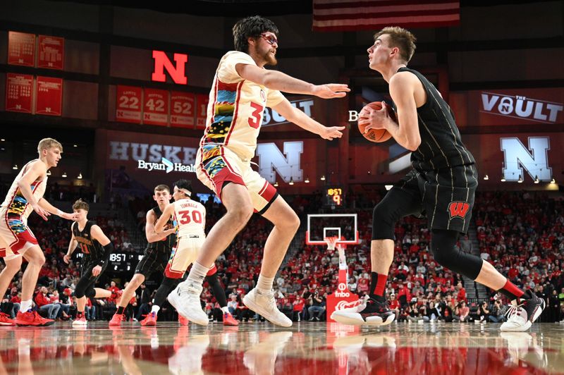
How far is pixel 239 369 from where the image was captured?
6.75 feet

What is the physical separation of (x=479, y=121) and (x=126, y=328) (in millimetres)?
24307

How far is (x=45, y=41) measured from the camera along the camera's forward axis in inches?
1064

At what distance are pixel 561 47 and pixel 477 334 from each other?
27.3 meters

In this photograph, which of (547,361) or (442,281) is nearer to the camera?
(547,361)

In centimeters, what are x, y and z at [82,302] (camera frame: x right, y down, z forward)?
(-310, 179, 939)

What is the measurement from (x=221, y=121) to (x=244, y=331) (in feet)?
5.74

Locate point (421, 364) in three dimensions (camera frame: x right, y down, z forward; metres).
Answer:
(0.51, 0.65, 2.22)

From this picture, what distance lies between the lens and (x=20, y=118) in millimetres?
26438

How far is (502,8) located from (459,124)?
6218 mm

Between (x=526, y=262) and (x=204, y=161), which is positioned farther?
(x=526, y=262)

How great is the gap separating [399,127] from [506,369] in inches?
88.4

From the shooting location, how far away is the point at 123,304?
897 centimetres

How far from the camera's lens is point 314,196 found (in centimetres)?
2769

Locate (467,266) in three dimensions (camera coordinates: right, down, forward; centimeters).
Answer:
(129, 55, 423)

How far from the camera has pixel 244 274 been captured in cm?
2120

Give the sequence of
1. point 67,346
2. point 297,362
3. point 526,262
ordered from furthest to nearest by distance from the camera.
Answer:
1. point 526,262
2. point 67,346
3. point 297,362

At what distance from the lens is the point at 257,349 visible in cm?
278

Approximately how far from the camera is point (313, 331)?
4.80 meters

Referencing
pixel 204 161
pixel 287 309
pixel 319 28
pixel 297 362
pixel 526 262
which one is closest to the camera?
pixel 297 362

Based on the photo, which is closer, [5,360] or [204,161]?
[5,360]

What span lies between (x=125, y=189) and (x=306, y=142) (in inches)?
346

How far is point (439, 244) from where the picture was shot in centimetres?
414
